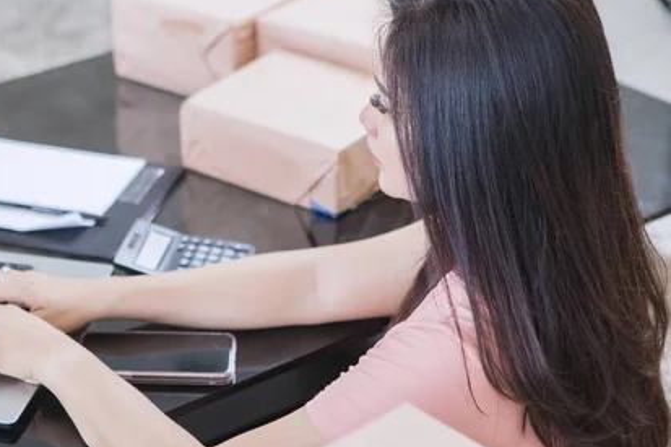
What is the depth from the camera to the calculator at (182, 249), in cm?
237.1
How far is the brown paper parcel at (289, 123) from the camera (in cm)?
248.7
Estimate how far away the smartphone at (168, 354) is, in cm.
220.4
